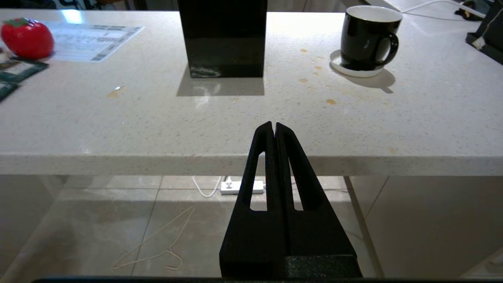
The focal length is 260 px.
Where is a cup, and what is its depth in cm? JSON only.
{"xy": [369, 39], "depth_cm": 43.3}
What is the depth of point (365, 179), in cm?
113.4
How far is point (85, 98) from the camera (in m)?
0.421
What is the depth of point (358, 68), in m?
0.475
